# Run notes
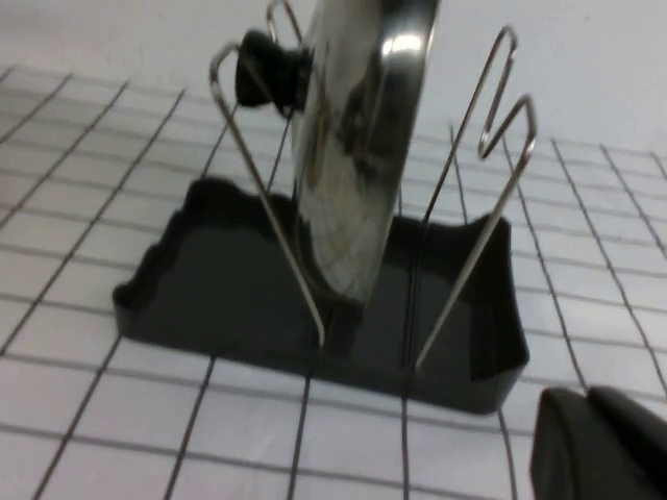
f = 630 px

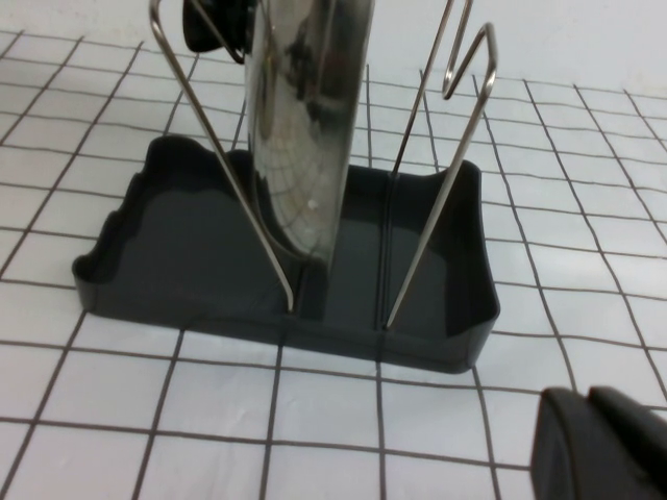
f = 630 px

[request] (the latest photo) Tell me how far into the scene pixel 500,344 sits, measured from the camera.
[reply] Estimated at 338 mm.
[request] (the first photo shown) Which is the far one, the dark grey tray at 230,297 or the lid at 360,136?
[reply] The dark grey tray.
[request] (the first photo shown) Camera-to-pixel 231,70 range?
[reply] About 559 mm from the camera.
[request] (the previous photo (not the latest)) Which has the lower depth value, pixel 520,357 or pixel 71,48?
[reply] Pretty sure it's pixel 520,357.
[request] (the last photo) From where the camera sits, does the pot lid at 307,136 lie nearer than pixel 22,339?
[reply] yes
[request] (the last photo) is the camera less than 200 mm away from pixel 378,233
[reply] no
